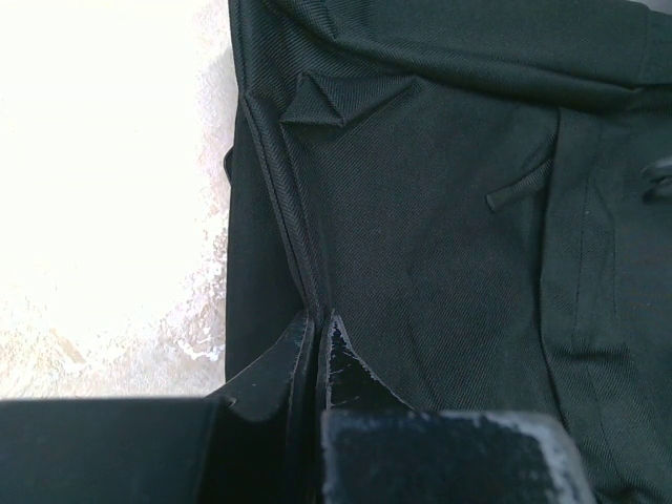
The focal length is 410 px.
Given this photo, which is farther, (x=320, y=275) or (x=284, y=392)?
(x=320, y=275)

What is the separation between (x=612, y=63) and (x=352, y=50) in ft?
0.454

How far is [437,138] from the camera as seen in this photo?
0.201 metres

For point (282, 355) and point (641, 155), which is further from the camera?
point (641, 155)

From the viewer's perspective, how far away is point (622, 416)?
20.1 centimetres

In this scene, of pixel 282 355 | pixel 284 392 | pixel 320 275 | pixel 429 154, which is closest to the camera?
pixel 284 392

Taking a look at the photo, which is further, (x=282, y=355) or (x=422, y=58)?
(x=422, y=58)

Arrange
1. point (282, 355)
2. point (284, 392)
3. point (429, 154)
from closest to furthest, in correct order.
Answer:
point (284, 392)
point (282, 355)
point (429, 154)

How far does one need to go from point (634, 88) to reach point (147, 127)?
9.91 inches

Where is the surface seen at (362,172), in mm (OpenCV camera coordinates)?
(9, -38, 188)

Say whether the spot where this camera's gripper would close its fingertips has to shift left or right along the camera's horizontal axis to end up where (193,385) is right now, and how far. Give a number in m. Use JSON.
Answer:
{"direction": "left", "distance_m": 0.068}

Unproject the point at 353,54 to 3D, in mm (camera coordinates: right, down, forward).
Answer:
(5, -91, 184)

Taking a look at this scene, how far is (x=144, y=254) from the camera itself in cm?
20.0

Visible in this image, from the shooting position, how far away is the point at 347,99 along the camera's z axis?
0.593ft

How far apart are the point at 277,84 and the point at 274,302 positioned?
0.092 metres

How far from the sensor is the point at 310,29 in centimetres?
17.6

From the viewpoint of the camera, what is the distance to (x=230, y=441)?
4.4cm

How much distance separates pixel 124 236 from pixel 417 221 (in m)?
0.142

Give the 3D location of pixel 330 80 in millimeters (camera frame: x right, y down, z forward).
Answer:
(-6, -78, 181)

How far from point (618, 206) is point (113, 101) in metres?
0.271

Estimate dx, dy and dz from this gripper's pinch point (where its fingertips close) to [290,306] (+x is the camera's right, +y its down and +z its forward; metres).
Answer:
(-0.013, -0.004, 0.020)

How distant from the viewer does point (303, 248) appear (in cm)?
14.9

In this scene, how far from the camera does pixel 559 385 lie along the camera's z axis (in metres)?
0.199

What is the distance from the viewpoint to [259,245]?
17.0cm

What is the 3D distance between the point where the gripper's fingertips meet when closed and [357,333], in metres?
0.035

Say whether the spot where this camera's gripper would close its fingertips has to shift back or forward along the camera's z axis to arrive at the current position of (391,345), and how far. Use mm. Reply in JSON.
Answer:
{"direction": "forward", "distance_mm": 35}

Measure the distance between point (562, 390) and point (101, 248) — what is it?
0.235 meters
